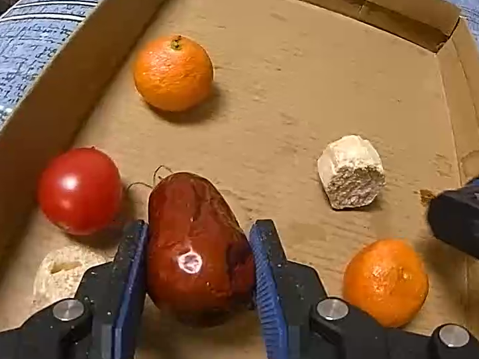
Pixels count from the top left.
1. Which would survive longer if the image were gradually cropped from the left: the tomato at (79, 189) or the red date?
the red date
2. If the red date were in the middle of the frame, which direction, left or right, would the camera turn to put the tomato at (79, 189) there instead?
left
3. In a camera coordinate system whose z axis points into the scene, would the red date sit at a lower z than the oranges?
yes
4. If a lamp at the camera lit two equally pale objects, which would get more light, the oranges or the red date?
the red date
